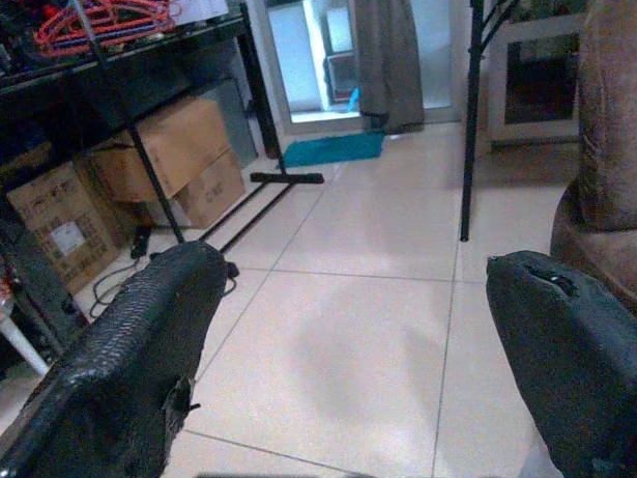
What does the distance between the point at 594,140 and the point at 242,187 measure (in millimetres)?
1401

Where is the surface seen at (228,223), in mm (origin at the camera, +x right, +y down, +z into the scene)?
(-346, -60, 1626)

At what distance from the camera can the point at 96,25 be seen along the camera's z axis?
1.095 meters

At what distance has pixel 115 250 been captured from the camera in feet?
5.089

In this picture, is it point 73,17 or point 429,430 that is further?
point 73,17

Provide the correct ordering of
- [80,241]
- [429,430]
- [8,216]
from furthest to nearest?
1. [80,241]
2. [8,216]
3. [429,430]

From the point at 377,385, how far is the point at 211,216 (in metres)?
0.968

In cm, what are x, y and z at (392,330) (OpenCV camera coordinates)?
(17.8, 22.1, 102.7)

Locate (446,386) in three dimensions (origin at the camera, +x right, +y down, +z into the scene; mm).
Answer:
(267, 306, 880)

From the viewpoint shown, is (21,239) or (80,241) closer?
(21,239)

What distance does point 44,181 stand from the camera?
1.304 m

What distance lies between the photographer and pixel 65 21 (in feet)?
3.449

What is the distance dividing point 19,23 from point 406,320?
127.8 cm

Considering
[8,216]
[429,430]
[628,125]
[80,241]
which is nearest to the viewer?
[628,125]

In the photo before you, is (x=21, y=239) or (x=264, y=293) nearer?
(x=21, y=239)

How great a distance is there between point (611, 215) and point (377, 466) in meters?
0.578

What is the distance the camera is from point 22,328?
3.550 ft

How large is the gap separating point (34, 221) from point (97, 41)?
591mm

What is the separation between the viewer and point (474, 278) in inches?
44.00

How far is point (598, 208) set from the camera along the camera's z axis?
0.615 m

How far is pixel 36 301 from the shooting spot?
1.038 meters

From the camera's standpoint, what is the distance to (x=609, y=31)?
0.581 meters

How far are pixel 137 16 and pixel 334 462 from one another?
1185mm
